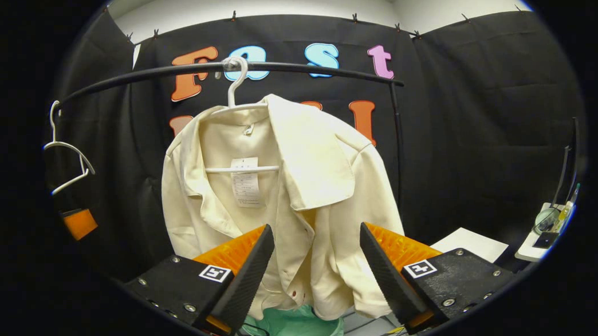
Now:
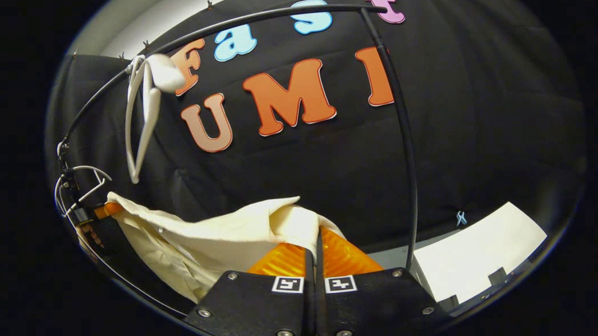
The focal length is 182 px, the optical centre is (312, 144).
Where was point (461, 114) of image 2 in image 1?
[421, 161]
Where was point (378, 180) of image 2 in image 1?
hidden
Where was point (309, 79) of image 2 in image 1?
hidden
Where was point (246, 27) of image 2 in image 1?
[262, 53]
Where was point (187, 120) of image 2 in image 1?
[174, 129]
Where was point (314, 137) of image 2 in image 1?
hidden
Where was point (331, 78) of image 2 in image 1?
hidden
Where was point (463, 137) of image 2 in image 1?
[420, 179]
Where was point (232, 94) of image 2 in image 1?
hidden
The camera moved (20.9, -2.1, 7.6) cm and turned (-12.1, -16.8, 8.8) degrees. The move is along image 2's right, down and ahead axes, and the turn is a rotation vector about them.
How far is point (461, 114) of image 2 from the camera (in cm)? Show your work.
Same point in image 1: (421, 161)
Lens distortion: too large to triangulate
Depth by eye ≈ 78.7 cm
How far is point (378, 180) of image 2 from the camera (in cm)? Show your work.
Same point in image 1: hidden, so can't triangulate
Depth by eye ≈ 89.4 cm
